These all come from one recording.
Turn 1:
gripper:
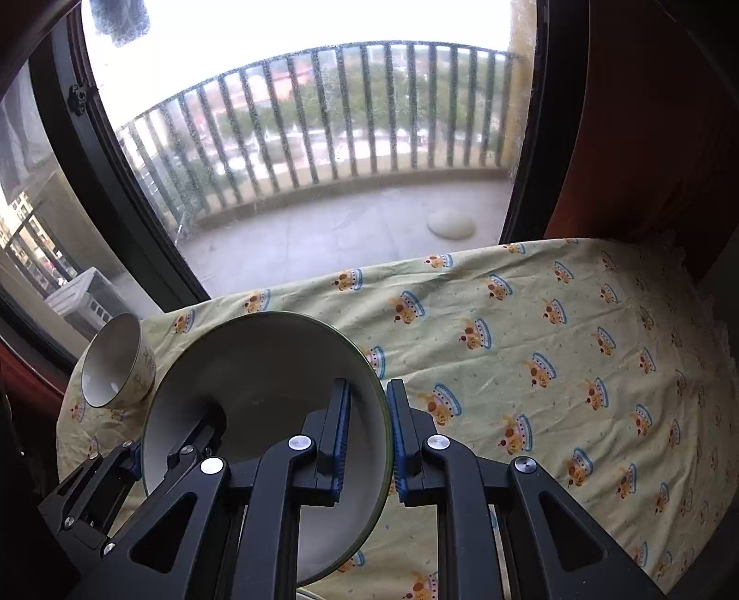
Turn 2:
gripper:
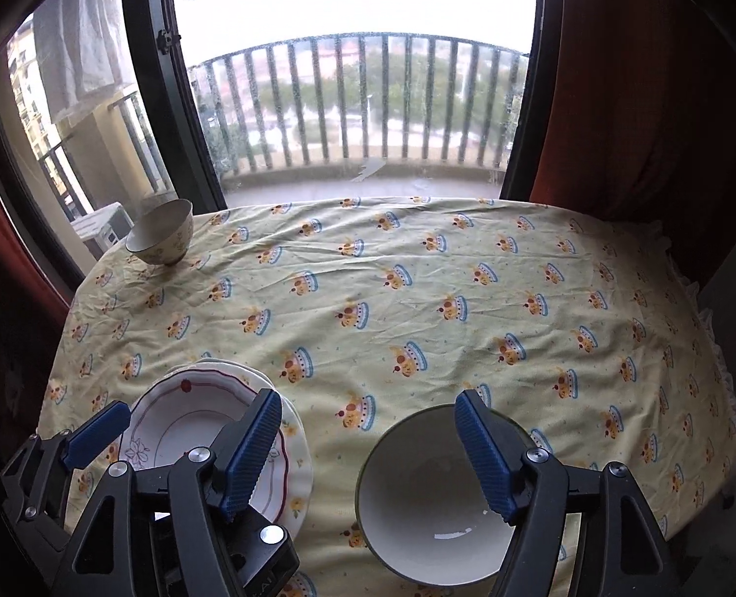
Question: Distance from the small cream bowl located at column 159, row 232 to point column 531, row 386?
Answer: In the real scene, point column 531, row 386 and the small cream bowl located at column 159, row 232 are separated by 582 millimeters, point to point.

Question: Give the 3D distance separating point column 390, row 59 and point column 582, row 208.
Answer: The distance of point column 390, row 59 from point column 582, row 208 is about 483 millimeters.

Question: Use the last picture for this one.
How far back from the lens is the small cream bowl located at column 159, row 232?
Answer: The camera is separated from the small cream bowl located at column 159, row 232 by 414 millimeters.

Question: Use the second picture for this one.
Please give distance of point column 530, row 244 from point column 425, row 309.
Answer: The estimated distance from point column 425, row 309 to point column 530, row 244 is 226 millimeters.

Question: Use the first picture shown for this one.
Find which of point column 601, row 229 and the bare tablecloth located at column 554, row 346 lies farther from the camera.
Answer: Ranking point column 601, row 229 and the bare tablecloth located at column 554, row 346 by depth, the farther comes out as point column 601, row 229.

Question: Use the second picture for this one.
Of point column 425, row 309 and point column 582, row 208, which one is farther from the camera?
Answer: Of point column 582, row 208 and point column 425, row 309, the more distant from the viewpoint is point column 582, row 208.

